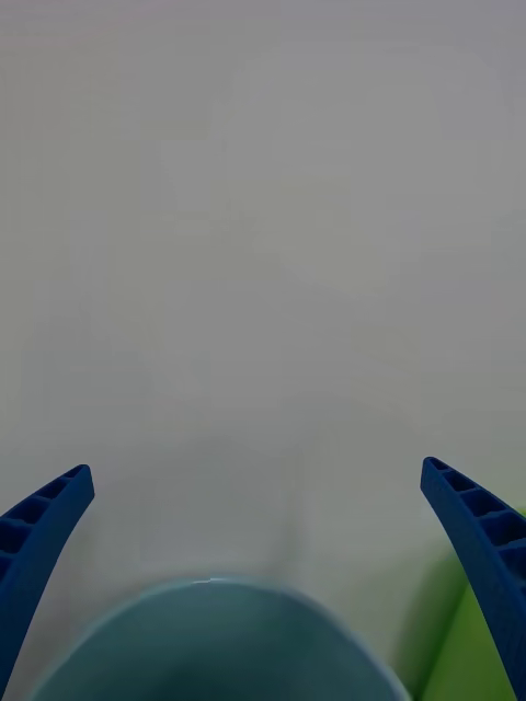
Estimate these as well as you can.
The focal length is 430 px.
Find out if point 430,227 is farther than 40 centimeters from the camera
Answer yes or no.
no
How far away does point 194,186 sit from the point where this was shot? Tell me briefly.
About 17.1 centimeters.
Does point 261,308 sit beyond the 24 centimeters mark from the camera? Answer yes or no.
no
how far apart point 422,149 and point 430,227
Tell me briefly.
That's roughly 3.5 centimeters.
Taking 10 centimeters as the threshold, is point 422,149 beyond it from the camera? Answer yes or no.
yes
